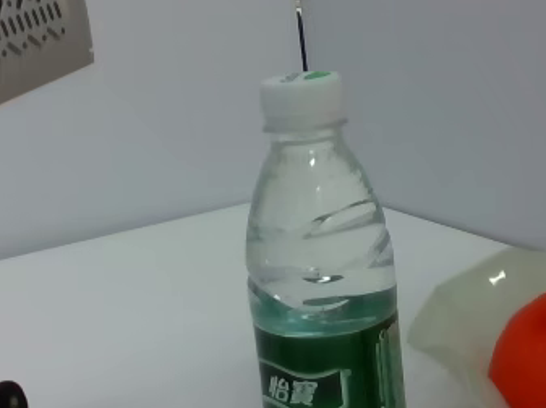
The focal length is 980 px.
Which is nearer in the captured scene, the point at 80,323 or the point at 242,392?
the point at 242,392

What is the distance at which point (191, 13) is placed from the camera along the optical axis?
88.5 cm

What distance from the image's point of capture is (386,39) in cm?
81.2

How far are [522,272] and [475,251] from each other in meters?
0.209

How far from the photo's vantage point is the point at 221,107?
36.06 inches

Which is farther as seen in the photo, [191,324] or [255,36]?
[255,36]

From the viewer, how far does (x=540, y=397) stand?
407 millimetres

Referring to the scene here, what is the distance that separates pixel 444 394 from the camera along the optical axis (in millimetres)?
504

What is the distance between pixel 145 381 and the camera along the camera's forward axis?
0.561m

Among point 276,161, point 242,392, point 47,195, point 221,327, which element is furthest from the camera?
point 47,195

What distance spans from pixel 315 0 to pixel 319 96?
1.824ft

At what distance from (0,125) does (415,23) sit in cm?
35.5

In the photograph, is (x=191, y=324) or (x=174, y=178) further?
(x=174, y=178)

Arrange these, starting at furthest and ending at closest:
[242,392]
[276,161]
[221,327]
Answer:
[221,327], [242,392], [276,161]

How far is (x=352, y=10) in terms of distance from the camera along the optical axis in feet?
2.789

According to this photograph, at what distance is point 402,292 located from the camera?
65.5 centimetres

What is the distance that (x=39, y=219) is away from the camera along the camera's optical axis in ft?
2.828

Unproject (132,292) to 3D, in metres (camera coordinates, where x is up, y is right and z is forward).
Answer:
(-0.065, -0.103, 0.716)

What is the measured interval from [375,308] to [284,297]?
0.118 feet

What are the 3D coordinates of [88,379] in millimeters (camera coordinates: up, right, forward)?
(-102, -107, 569)

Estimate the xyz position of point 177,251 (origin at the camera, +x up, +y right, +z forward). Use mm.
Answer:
(-39, -79, 806)

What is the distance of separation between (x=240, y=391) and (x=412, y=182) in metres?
0.342

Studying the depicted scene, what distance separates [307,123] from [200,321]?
11.77 inches
